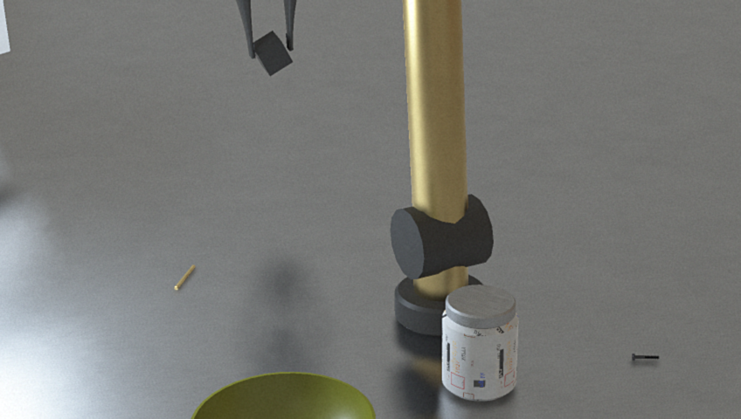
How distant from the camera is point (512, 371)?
1.237m

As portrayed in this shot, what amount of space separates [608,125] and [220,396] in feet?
3.395

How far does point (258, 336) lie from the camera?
137.0cm

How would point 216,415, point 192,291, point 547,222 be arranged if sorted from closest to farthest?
1. point 216,415
2. point 192,291
3. point 547,222

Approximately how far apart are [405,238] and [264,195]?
446mm

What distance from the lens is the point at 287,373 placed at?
1.207 metres

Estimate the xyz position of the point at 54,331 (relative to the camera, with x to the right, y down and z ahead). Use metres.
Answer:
(-0.366, 0.141, 1.389)

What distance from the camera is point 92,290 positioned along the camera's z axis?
58.36 inches

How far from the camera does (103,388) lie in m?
1.273

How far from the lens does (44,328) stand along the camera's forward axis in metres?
1.395

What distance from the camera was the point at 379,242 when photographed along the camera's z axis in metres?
1.595

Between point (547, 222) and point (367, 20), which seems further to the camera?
point (367, 20)

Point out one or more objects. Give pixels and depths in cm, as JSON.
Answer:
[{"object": "jar", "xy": [480, 342], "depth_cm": 120.4}]

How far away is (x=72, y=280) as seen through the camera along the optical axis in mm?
1507

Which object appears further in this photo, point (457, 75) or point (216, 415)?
point (457, 75)

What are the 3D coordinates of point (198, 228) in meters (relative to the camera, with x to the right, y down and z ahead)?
(-0.236, 0.026, 1.646)

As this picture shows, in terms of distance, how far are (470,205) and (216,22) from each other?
143.8cm

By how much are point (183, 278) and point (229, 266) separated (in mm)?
66
